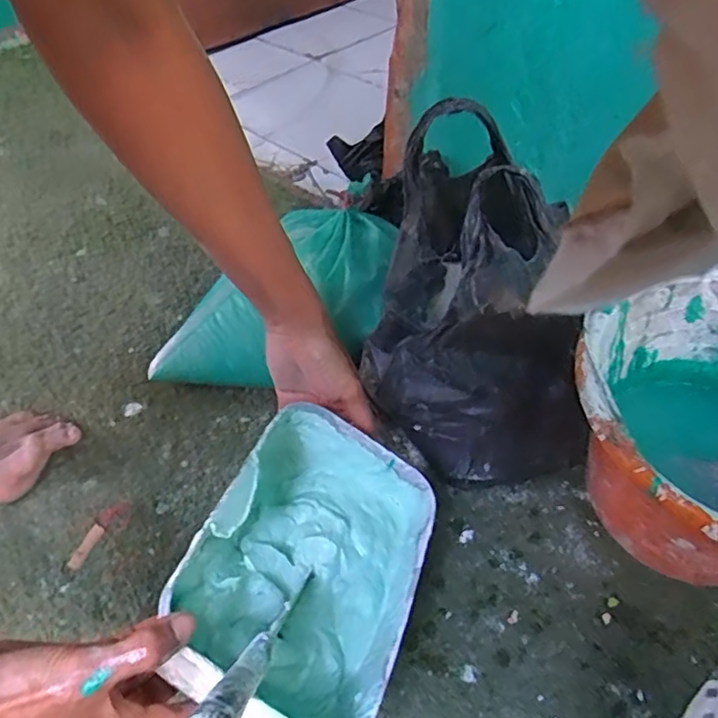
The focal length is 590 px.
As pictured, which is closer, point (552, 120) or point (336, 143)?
point (552, 120)

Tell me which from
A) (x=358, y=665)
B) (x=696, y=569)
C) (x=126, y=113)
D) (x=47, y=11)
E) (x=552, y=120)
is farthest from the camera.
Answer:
(x=552, y=120)

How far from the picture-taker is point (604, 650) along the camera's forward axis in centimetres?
43.9

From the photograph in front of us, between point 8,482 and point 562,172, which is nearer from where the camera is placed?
point 8,482

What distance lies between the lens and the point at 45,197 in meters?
0.808

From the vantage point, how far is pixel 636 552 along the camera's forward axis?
473 millimetres

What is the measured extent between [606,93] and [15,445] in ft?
1.922

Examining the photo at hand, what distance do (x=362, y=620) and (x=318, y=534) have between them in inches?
2.56

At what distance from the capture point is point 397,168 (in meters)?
0.720

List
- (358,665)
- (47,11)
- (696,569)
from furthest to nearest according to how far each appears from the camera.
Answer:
(696,569)
(358,665)
(47,11)

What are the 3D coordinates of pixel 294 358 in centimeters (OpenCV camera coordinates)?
(-5.0, 0.0, 45.9)

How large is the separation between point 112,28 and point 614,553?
502 mm

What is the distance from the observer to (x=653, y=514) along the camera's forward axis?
0.404m

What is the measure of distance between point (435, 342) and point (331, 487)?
0.458 ft

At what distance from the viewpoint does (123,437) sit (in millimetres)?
567

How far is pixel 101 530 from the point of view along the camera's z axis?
1.639 feet

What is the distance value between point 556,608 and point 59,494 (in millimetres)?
429

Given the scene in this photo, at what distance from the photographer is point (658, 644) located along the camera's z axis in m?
0.440

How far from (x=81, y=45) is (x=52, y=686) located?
1.008ft

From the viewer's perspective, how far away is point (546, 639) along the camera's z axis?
0.443 meters

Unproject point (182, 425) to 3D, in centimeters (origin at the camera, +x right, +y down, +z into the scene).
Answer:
(-17.1, 6.4, 57.3)

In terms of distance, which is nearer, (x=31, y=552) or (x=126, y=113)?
(x=126, y=113)

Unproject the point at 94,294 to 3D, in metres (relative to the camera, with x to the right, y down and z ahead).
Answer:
(-0.309, -0.076, 0.692)
